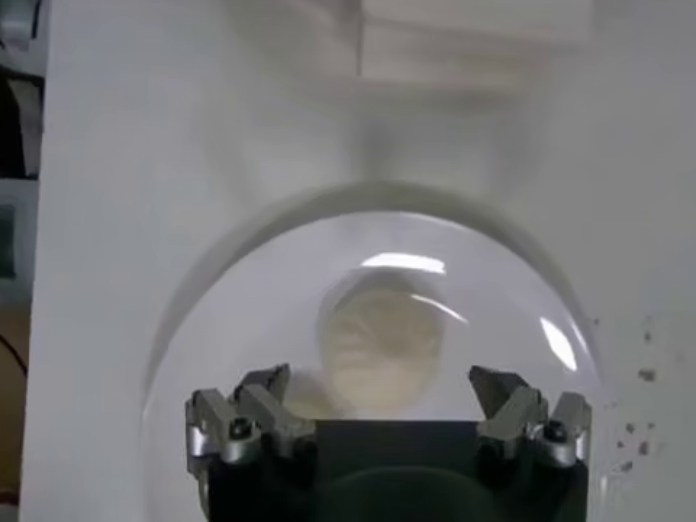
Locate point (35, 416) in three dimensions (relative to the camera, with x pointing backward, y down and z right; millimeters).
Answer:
(-317, 103, -207)

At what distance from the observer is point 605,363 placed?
0.356m

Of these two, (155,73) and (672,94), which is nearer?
(155,73)

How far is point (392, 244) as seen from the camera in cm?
32.2

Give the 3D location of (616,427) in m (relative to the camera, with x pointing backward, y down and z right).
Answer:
(-0.355, 0.127, 0.206)

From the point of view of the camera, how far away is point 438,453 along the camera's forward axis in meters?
0.150

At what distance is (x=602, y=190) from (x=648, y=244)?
56 millimetres

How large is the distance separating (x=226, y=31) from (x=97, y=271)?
0.191 meters

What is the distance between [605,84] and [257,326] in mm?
322

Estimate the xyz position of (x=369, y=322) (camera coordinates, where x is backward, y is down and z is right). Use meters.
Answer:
(-0.322, 0.042, 0.014)

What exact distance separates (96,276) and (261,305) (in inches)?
4.54

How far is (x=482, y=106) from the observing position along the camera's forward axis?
35.4 centimetres

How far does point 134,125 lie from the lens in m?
0.331

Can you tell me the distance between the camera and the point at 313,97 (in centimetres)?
34.3

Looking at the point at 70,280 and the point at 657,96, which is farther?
the point at 657,96

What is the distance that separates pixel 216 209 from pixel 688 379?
0.381 m

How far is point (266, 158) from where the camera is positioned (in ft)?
1.110

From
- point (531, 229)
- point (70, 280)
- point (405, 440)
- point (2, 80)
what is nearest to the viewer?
point (405, 440)

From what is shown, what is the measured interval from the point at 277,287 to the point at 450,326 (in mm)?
125

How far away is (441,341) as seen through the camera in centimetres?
33.7

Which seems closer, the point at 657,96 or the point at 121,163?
the point at 121,163

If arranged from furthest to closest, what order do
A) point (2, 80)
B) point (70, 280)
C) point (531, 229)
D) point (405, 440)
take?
point (2, 80)
point (531, 229)
point (70, 280)
point (405, 440)

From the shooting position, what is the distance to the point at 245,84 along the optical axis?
1.114 feet
